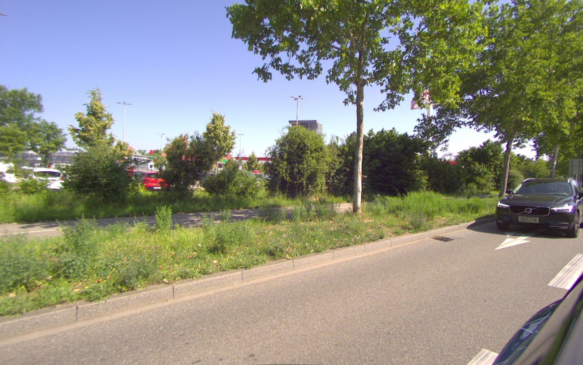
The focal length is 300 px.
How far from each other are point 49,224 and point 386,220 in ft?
31.8

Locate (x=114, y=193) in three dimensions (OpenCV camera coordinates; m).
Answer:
(-6.78, 0.55, 11.85)

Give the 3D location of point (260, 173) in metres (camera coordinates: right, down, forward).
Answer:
(-1.31, -0.26, 14.87)

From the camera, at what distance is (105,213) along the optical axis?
10438mm

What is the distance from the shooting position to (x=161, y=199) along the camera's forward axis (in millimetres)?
12490

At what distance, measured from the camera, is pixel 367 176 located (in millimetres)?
20858

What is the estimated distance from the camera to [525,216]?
8841mm

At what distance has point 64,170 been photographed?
1108 centimetres

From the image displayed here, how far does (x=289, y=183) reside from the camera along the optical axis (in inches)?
684

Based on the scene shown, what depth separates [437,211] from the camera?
10049 mm

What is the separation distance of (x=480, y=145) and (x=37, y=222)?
44.8 m

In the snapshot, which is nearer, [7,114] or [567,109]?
[567,109]

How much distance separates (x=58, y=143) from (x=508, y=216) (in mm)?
55098

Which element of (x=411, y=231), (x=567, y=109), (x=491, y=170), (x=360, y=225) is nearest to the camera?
(x=360, y=225)

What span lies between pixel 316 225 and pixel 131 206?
24.1ft

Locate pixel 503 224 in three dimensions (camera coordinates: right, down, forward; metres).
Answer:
(6.89, 1.41, 9.61)

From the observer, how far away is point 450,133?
22.0 metres

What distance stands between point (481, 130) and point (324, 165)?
43.5ft

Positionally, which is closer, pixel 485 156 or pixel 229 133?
pixel 229 133

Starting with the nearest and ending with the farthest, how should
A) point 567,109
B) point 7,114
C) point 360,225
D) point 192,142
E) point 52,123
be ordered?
point 360,225
point 192,142
point 567,109
point 52,123
point 7,114

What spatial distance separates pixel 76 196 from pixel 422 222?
11811mm

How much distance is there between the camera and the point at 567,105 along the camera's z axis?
65.4ft

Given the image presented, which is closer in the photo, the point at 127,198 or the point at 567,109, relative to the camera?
the point at 127,198
